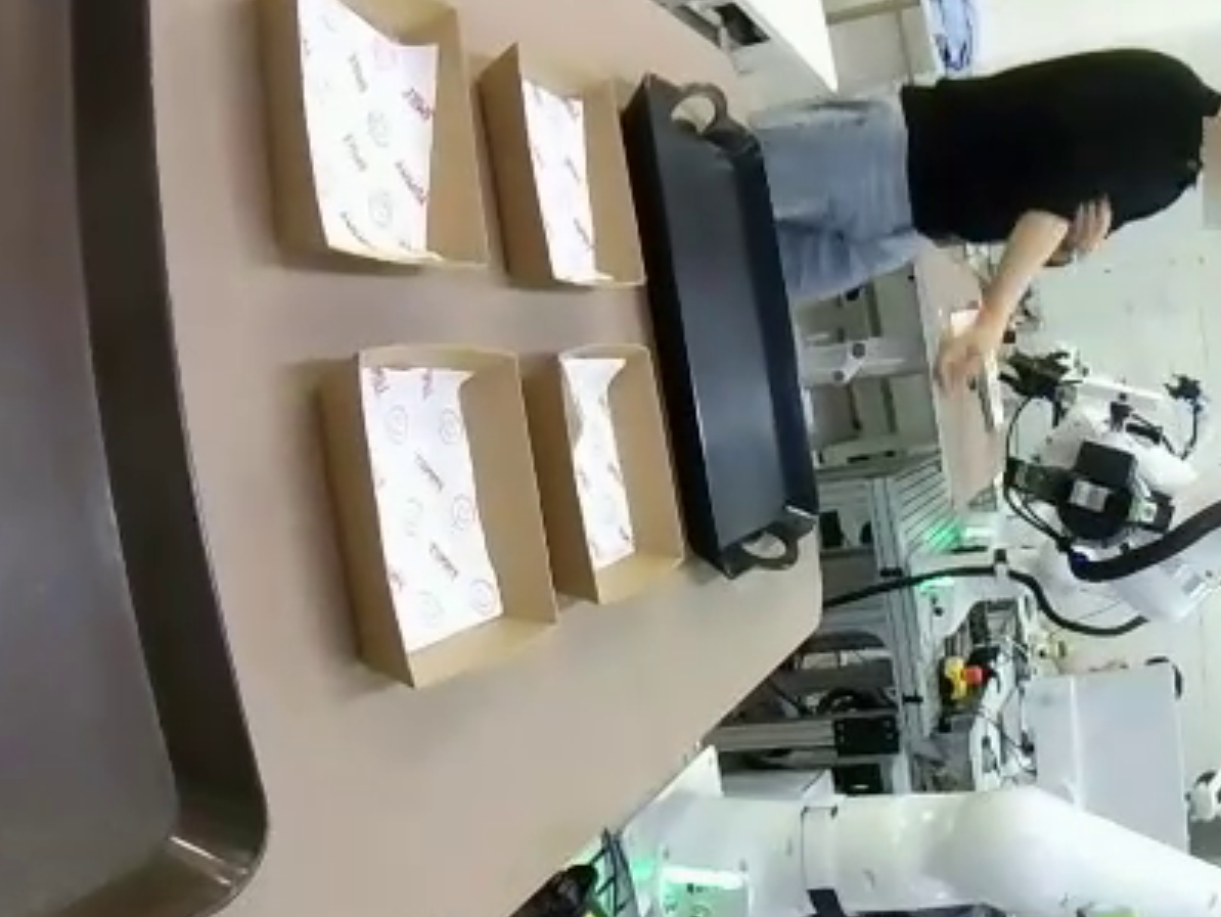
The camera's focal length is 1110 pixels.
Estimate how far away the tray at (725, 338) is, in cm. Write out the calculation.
True span: about 41.4 cm
Opposite edges: (687, 88), (757, 564)
Apparent span = sqrt((757 - 687)^2 + (564 - 88)^2) = 481 px
Distance from the camera = focal length * true span / apparent span = 1110 * 41.4 / 481 = 95.5 cm
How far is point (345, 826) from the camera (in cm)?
43.5
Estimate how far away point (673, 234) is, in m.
0.84
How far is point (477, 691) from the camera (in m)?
0.54
